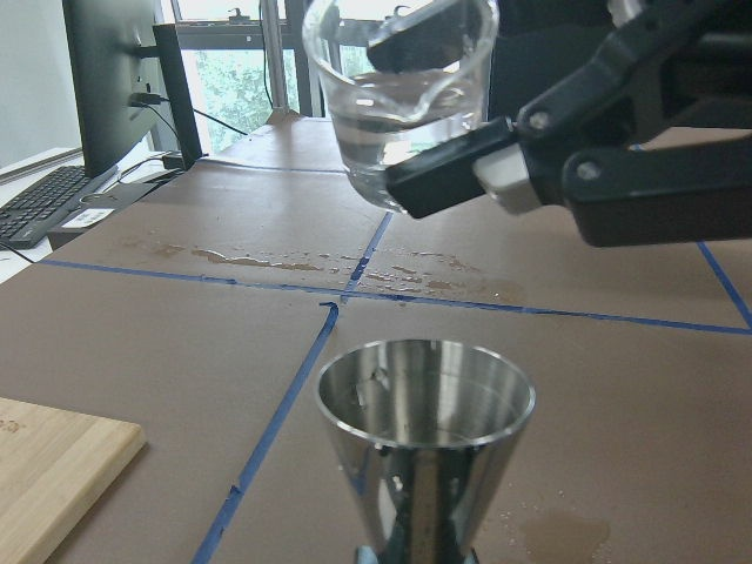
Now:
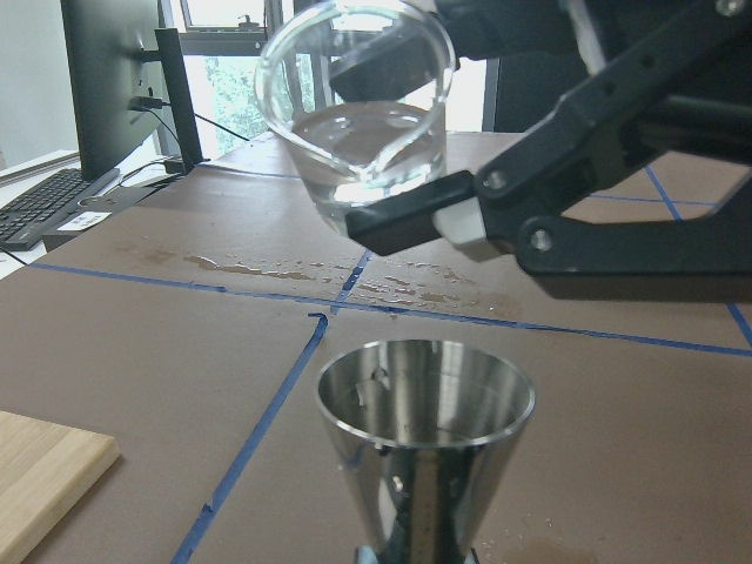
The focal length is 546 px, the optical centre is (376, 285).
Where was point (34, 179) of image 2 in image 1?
[32, 177]
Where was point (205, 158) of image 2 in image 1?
[204, 153]
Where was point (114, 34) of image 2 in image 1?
[114, 31]
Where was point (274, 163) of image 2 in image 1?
[274, 157]
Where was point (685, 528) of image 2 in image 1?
[692, 496]
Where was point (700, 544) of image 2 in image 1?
[707, 511]
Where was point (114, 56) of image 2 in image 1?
[114, 53]
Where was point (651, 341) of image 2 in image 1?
[653, 322]
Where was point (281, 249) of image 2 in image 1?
[287, 241]
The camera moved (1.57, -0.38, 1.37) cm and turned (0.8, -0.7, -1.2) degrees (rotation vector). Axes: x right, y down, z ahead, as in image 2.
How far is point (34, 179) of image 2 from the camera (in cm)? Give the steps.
In image 1: (32, 177)
Lens distortion: small
With the camera's turn undone = (32, 177) rotated by (-0.8, 0.7, 1.2) degrees = (44, 179)
Disparity in x = 44 − 34 = 10 px
Pixels from centre = 44 − 376 = -332 px
Depth = (focal length × move right − pixels from centre × move ahead) ÷ disparity = (546 × 1.57 − (-332) × 1.37) ÷ 10 = (857.22 − (-454.84)) ÷ 10 = 1312.06 ÷ 10 = 131.2 cm
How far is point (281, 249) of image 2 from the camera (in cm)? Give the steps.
In image 1: (287, 241)
Lens distortion: small
With the camera's turn undone = (287, 241) rotated by (-0.8, 0.7, 1.2) degrees = (295, 247)
Disparity in x = 295 − 281 = 14 px
Pixels from centre = 295 − 376 = -81 px
Depth = (focal length × move right − pixels from centre × move ahead) ÷ disparity = (546 × 1.57 − (-81) × 1.37) ÷ 14 = (857.22 − (-110.97)) ÷ 14 = 968.19 ÷ 14 = 69.2 cm
